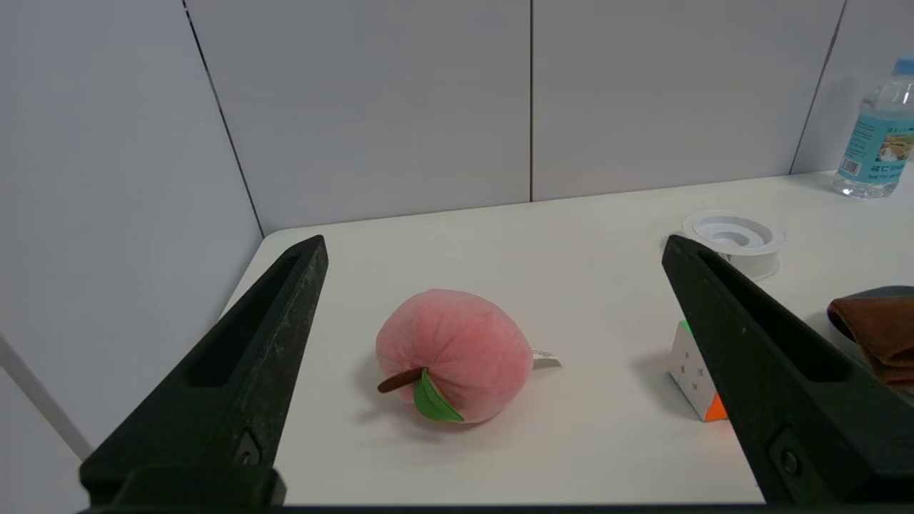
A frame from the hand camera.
1. the pink peach at (453, 354) broader than 5.3 cm
Reply YES or NO.
YES.
2. Compute the norm of the vector from the pink peach at (453, 354) to the towel at (875, 330). (in centimetres)
32.3 cm.
3. How far away from the viewer does the pink peach at (453, 354) sit (centimetres)?
32.4 cm.
